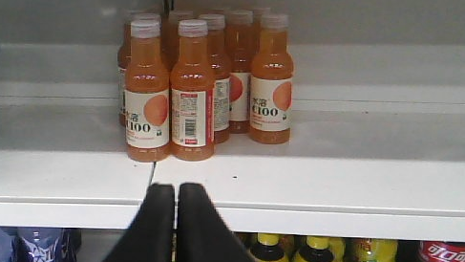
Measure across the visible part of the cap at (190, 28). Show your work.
Real size ≈ 3.8 cm
Edges: (179, 28), (207, 28)
Size in the image = 207 − 179 = 28 px
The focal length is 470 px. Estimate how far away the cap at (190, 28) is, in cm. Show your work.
Distance = focal length × real size ÷ size in the image = 470 × 3.8 ÷ 28 = 63.8 cm
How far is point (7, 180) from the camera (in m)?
0.629
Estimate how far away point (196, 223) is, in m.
0.094
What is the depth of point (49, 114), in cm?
85.7
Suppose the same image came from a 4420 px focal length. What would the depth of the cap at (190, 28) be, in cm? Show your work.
Distance = focal length × real size ÷ size in the image = 4420 × 3.8 ÷ 28 = 599.9 cm
